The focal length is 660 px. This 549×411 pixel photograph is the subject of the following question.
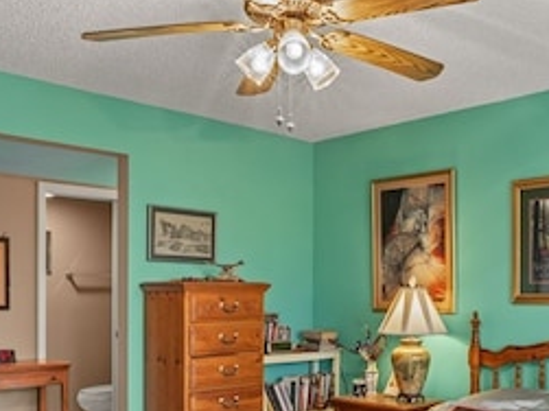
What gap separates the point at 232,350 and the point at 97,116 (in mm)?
1639

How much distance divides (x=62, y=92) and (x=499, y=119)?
262 centimetres

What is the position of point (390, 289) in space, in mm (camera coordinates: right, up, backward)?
(845, -610, -4667)

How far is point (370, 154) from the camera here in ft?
16.3

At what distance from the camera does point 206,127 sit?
4.82 m

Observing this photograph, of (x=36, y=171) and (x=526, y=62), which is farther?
(x=36, y=171)

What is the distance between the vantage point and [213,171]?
15.9 feet

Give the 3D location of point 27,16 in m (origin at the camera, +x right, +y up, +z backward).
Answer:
(-1.04, 0.79, -3.22)

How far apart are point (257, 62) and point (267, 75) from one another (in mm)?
128

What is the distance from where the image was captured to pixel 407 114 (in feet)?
14.9

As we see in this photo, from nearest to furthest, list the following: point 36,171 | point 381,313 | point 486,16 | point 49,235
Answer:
point 486,16 < point 381,313 < point 36,171 < point 49,235

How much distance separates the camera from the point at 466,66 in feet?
11.7

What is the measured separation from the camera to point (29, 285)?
19.6ft

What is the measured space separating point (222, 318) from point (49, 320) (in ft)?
10.6

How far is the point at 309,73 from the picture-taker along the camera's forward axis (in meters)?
2.30

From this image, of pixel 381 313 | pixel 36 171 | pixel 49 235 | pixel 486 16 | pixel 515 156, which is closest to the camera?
pixel 486 16

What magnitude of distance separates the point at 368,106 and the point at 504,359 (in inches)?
72.4

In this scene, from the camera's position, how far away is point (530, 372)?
3.70 m

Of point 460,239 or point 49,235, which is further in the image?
point 49,235

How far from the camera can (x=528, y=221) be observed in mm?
3862

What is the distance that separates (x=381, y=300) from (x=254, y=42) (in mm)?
2181

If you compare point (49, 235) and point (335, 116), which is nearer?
point (335, 116)

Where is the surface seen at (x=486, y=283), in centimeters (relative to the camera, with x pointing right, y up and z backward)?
(136, -49, -405)
